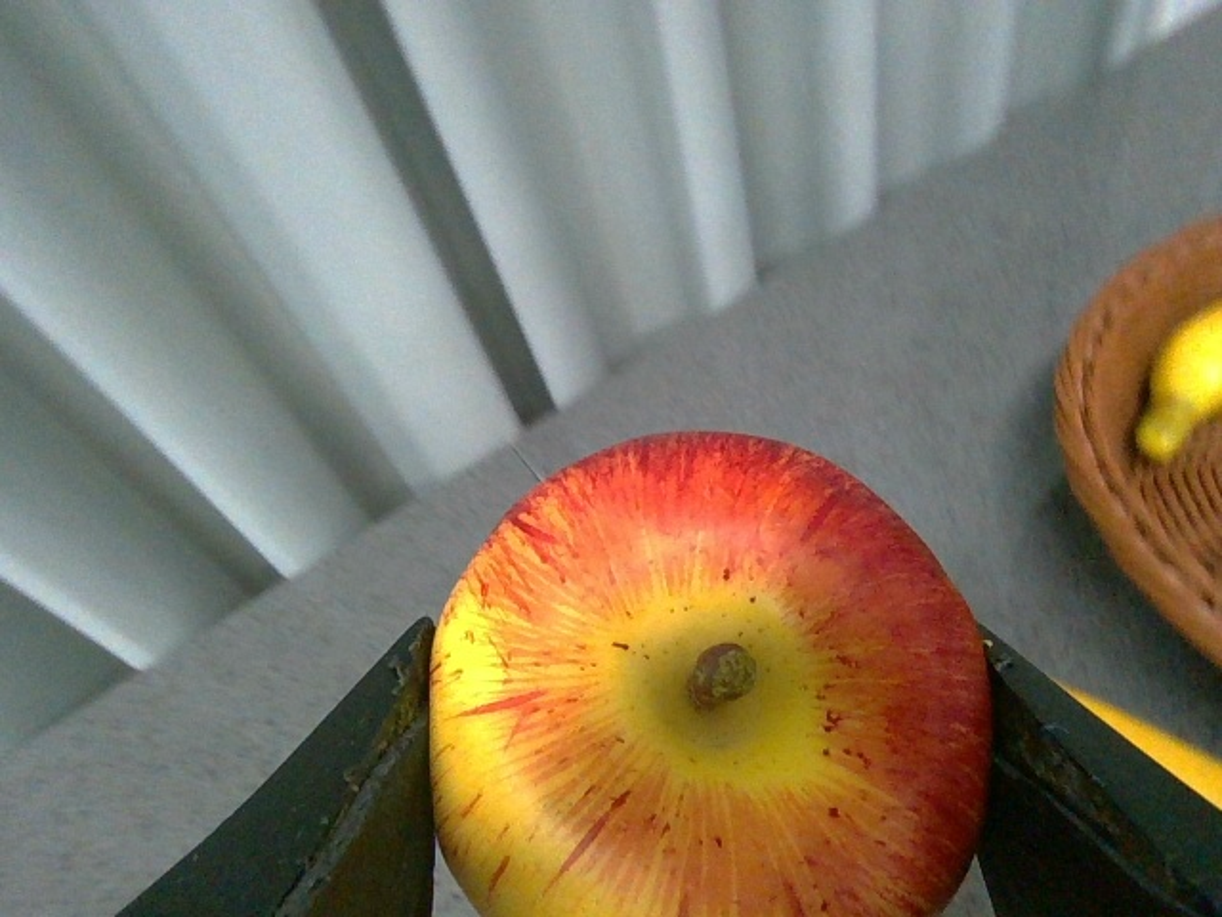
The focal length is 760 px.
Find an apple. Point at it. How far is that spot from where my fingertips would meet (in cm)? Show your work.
Where the fingertips would meet: pixel (677, 630), depth ≈ 10.2 cm
Apple: pixel (707, 669), depth ≈ 7.8 cm
Ahead = object depth - fingertip depth = 7.8 - 10.2 = -2.4 cm
Right of the fingertips ≈ 0.1 cm
Down from the fingertips ≈ -0.1 cm
Total distance = √(ahead² + right² + down²) = √((-2.4)² + 0.1² + (-0.1)²) = 2.4 cm
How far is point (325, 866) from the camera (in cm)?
6.1
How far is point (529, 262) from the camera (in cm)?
40.2
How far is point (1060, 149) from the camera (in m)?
0.492
